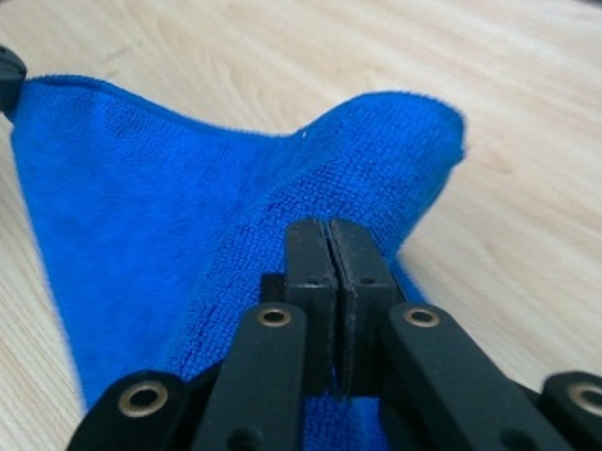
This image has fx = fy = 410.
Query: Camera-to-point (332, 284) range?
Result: 3.1 inches
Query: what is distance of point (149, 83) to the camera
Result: 11.1 inches
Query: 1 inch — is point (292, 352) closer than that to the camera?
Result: No
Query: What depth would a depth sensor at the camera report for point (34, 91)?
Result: 7.2 inches
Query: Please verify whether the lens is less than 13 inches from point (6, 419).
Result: Yes
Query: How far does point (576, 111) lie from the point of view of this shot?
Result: 10.0 inches
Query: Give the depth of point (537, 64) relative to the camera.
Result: 10.9 inches
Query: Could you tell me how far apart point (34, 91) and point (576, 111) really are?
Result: 11.8 inches
